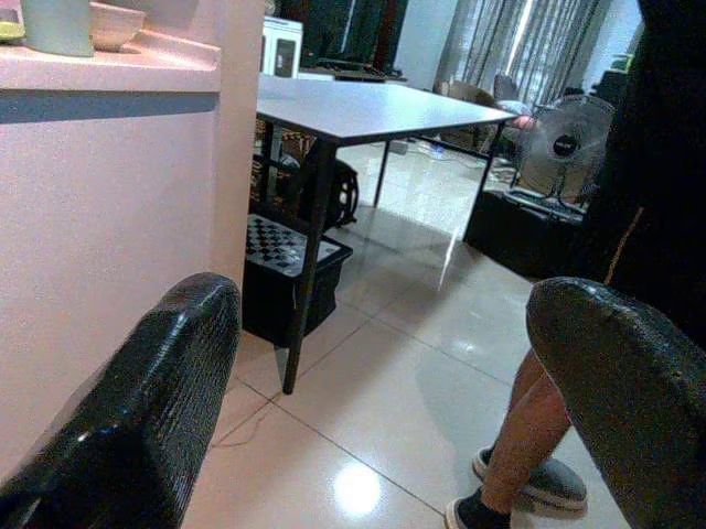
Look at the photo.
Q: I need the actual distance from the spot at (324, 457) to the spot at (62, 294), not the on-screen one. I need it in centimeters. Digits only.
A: 62.1
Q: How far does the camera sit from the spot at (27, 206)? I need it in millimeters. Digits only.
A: 589
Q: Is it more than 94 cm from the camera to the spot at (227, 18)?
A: no
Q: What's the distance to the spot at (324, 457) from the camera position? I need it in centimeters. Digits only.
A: 98.7
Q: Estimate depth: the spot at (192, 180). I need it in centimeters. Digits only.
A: 80.0
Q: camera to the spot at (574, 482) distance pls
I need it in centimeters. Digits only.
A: 98.8
